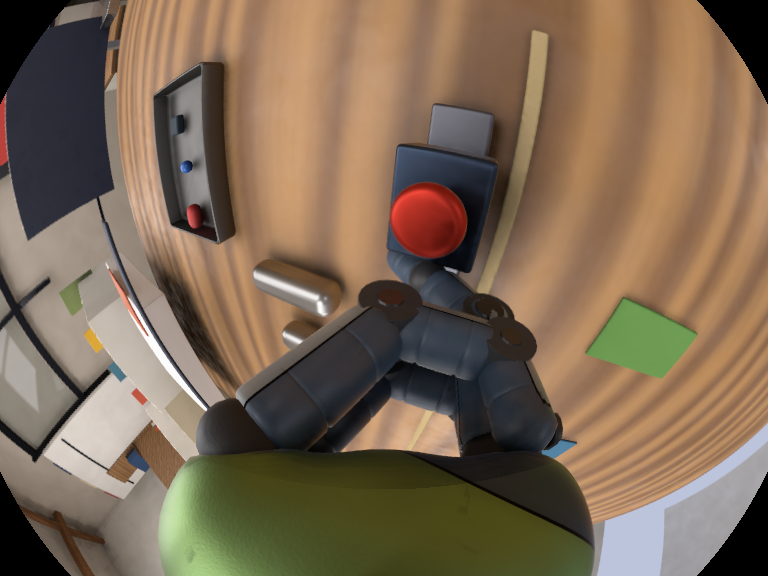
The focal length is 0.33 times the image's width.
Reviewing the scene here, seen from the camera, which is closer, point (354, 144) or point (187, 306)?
point (354, 144)

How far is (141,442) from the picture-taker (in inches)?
64.81

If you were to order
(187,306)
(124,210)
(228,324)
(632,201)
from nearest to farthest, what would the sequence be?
1. (632,201)
2. (228,324)
3. (187,306)
4. (124,210)

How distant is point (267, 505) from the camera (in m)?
0.023

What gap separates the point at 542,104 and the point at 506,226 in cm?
6.4

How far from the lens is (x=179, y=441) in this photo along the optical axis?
0.726 m

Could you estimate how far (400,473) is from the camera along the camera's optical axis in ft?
0.100

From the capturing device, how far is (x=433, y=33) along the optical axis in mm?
77

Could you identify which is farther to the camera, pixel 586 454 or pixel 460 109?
pixel 586 454

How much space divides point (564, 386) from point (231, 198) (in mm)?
313

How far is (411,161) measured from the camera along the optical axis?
8.5 cm

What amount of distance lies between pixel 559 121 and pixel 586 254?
6.8 centimetres

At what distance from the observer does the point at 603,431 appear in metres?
0.155

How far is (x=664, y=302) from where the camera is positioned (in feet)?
0.290

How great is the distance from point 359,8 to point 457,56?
6.3 cm

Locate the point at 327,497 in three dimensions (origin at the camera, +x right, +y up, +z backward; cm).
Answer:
(-0.7, -2.7, -2.5)

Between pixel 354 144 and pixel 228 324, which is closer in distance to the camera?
pixel 354 144

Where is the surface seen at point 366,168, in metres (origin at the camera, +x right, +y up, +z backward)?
(-0.010, 0.066, -0.132)

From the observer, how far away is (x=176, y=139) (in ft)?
0.573

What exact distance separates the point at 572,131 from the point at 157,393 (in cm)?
122.8

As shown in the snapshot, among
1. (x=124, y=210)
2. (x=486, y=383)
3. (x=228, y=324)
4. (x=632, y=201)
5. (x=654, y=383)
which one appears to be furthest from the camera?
(x=124, y=210)

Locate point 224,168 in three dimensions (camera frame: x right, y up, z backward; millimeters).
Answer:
(-132, 99, -167)

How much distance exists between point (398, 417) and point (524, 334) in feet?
0.789
